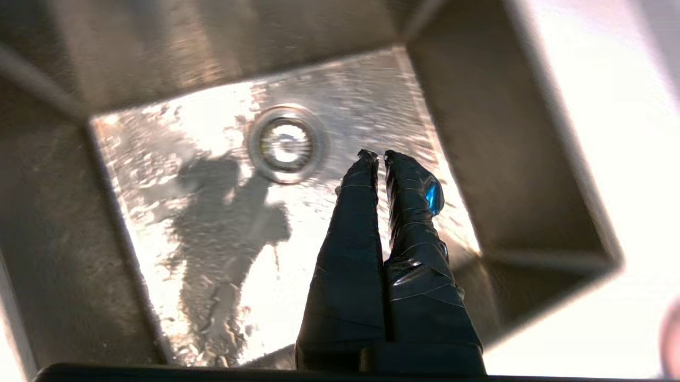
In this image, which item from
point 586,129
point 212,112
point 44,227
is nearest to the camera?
point 44,227

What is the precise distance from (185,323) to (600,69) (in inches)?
23.15

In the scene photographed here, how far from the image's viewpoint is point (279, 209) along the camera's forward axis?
491 millimetres

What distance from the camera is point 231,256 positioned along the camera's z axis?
46.6cm

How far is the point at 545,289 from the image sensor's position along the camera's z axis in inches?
15.21

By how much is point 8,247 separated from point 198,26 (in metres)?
0.247

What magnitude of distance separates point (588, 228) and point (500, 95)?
0.588 feet

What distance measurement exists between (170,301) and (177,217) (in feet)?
0.351

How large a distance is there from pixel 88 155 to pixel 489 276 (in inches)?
21.59

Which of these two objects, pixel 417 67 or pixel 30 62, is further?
pixel 417 67

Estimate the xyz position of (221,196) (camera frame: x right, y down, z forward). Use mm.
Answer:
(-163, -2, 471)

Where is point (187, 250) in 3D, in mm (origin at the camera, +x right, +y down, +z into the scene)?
(-201, 69, 452)

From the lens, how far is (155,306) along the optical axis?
433 millimetres

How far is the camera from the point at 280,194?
0.494 metres

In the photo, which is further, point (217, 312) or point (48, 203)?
point (217, 312)

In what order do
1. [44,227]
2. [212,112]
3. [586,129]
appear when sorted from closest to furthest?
[44,227] → [586,129] → [212,112]

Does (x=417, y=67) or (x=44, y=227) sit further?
(x=417, y=67)

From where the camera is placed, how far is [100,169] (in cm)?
42.8

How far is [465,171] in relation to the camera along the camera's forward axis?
513 mm

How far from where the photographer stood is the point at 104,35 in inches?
12.14

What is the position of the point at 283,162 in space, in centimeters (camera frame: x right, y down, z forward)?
(-8.3, -5.1, 50.0)

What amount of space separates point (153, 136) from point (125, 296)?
0.203 meters

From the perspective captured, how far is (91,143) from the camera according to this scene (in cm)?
42.6
